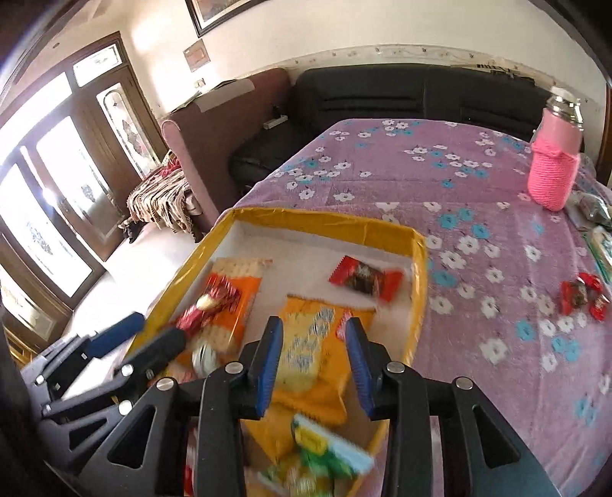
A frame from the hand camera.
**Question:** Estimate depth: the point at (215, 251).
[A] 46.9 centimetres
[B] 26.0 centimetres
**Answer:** B

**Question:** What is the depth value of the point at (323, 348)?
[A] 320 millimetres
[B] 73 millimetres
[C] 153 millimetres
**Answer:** C

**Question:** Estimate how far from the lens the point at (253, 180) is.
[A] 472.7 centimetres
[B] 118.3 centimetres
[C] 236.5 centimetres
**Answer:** B

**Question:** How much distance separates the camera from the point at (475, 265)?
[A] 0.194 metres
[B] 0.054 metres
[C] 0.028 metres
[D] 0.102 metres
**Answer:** A

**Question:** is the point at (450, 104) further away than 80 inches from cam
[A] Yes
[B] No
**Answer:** B

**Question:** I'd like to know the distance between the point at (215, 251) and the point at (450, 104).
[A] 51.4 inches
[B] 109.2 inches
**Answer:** A

